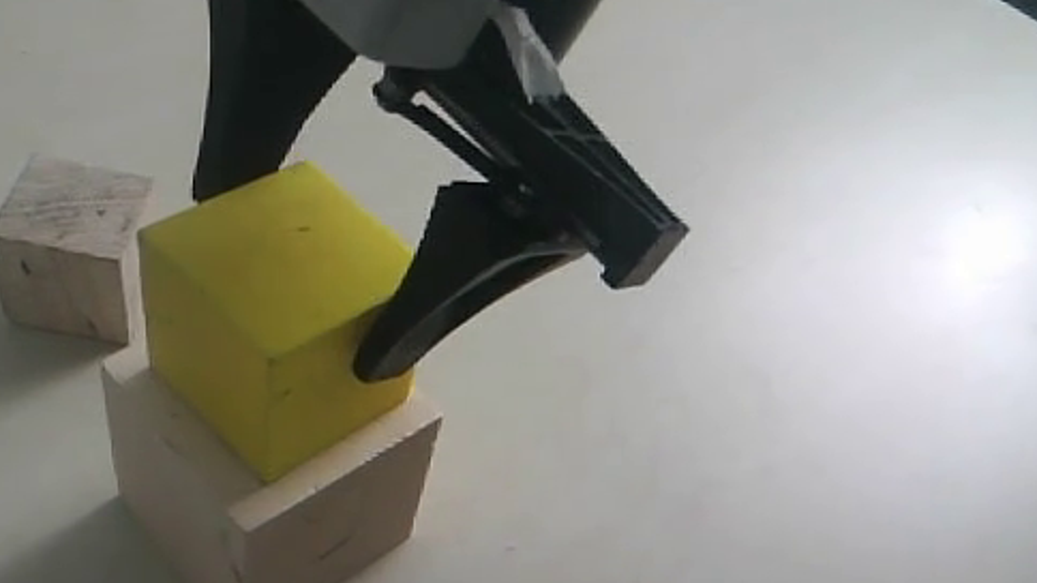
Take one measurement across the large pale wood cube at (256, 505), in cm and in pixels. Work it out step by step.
Physical size ~ 10.6 cm
Endpoints: (119, 483), (409, 530)
Size in the image = sqrt((409 - 119)**2 + (530 - 483)**2) = 294 px
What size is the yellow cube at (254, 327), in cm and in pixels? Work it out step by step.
Physical size ~ 8.6 cm
Endpoints: (167, 381), (397, 240)
Size in the image = sqrt((397 - 167)**2 + (381 - 240)**2) = 270 px
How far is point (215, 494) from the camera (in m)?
0.318
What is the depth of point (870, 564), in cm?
45.7
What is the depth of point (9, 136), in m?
0.504
